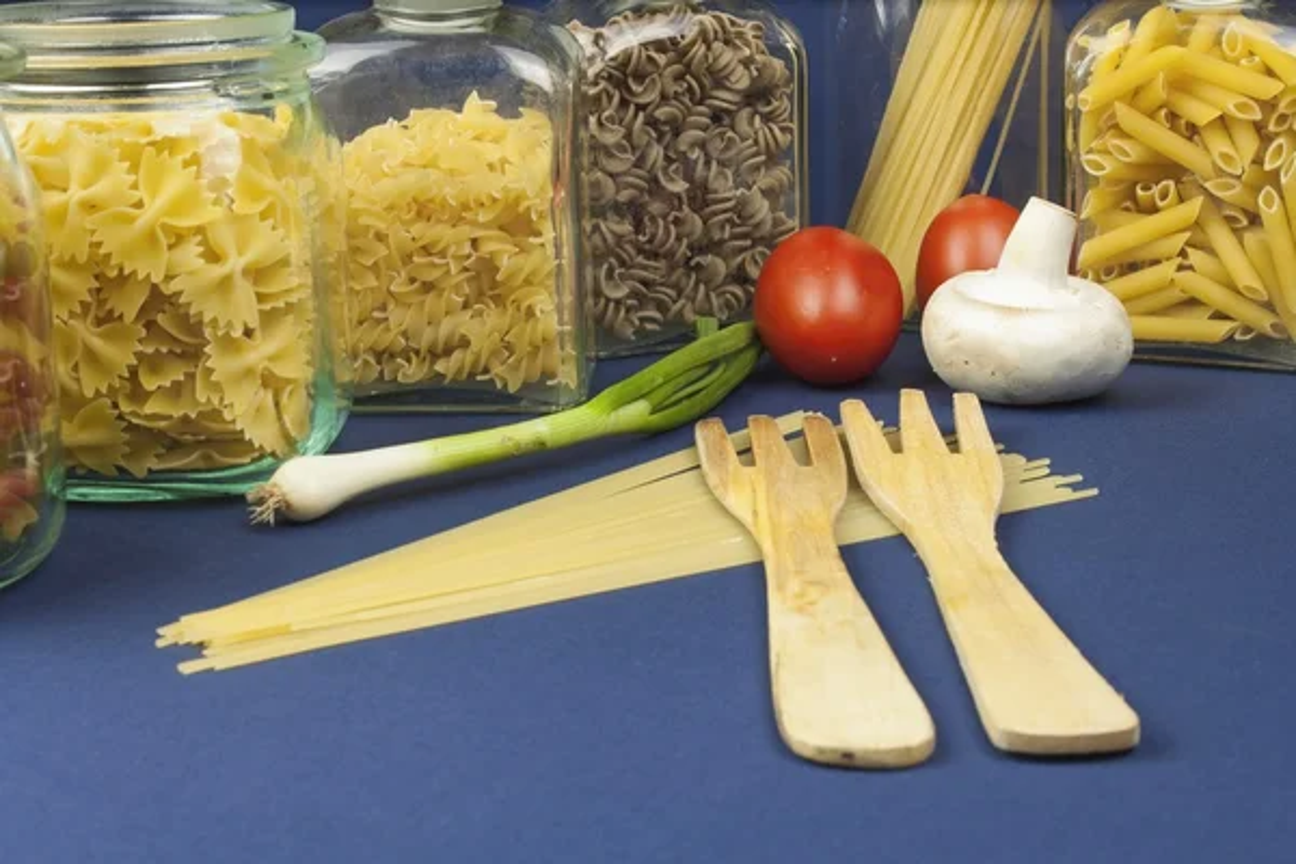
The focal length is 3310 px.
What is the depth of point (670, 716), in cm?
85.9
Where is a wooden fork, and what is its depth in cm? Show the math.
Location: (986, 586)
Edges: (856, 400), (1076, 750)
Size in the image = sqrt((1076 - 856)**2 + (750 - 400)**2) = 413 px
Actual size ~ 11.1 cm
Distance from the camera = focal length * actual size / size in the image = 3310 * 11.1 / 413 = 89.0 cm
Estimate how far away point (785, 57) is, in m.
1.177
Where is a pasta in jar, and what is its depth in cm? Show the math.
Location: (454, 251)
Edges: (446, 111), (463, 381)
Size in the image = sqrt((463 - 446)**2 + (381 - 111)**2) = 271 px
Actual size ~ 8.9 cm
Distance from the camera = focal length * actual size / size in the image = 3310 * 8.9 / 271 = 108.7 cm
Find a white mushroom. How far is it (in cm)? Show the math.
Location: (1029, 320)
Edges: (925, 346), (1117, 301)
Size in the image = sqrt((1117 - 925)**2 + (346 - 301)**2) = 197 px
Actual size ~ 6.5 cm
Distance from the camera = focal length * actual size / size in the image = 3310 * 6.5 / 197 = 109.2 cm
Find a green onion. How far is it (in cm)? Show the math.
Location: (564, 428)
Edges: (253, 510), (759, 359)
Size in the image = sqrt((759 - 253)**2 + (510 - 359)**2) = 528 px
Actual size ~ 16.8 cm
Distance from the camera = focal length * actual size / size in the image = 3310 * 16.8 / 528 = 105.3 cm
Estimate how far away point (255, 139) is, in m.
0.999
